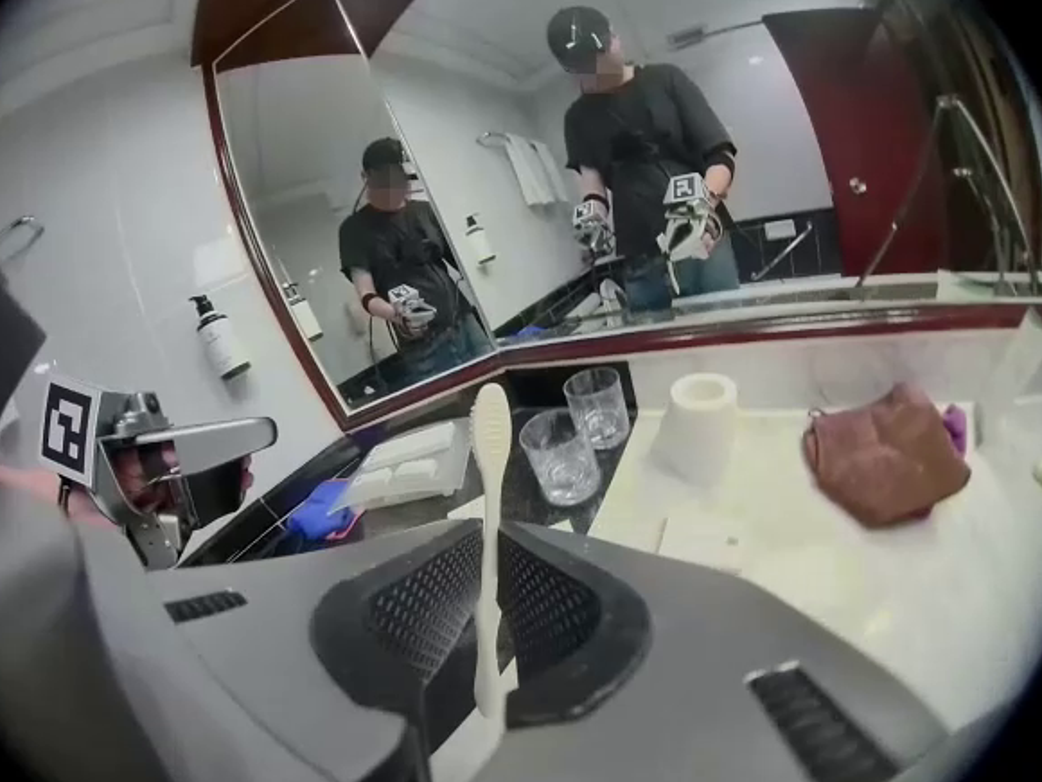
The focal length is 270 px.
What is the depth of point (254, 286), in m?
0.430
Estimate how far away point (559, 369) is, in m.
0.441
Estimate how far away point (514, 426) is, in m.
0.507
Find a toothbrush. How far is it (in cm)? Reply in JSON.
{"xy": [493, 435], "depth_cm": 11.1}
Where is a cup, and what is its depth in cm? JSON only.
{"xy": [559, 455], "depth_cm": 27.2}
